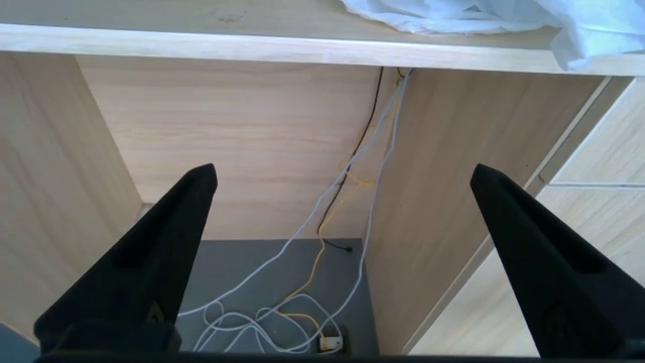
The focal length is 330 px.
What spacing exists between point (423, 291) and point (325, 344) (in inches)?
17.94

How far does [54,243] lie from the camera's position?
0.666 metres

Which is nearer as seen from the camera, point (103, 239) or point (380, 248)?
point (103, 239)

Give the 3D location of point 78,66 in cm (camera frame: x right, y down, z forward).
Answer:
(-53.3, -28.2, 71.6)

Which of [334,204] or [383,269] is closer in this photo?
[383,269]

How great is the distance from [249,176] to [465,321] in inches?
26.08

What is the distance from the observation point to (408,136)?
0.776 meters

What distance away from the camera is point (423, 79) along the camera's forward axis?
694 millimetres

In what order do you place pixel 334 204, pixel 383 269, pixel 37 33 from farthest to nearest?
pixel 334 204 → pixel 383 269 → pixel 37 33

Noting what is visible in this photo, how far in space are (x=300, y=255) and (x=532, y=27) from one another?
1017 mm

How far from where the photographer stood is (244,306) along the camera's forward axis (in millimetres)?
1079

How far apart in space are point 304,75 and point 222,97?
0.204m

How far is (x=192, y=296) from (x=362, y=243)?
0.598 meters

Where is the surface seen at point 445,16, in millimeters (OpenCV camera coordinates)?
(91, -137, 255)

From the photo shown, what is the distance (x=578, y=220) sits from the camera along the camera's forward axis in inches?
16.89

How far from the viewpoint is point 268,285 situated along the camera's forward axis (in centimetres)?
111.9

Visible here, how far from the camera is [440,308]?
624 mm

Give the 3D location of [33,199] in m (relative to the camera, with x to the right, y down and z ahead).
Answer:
(-0.531, 0.003, 0.610)

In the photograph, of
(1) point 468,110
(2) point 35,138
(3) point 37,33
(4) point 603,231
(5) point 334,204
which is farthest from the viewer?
(5) point 334,204

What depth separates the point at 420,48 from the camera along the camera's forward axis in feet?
0.777

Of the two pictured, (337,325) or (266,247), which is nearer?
(337,325)

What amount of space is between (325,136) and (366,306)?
566 mm

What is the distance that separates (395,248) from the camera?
86.5 cm
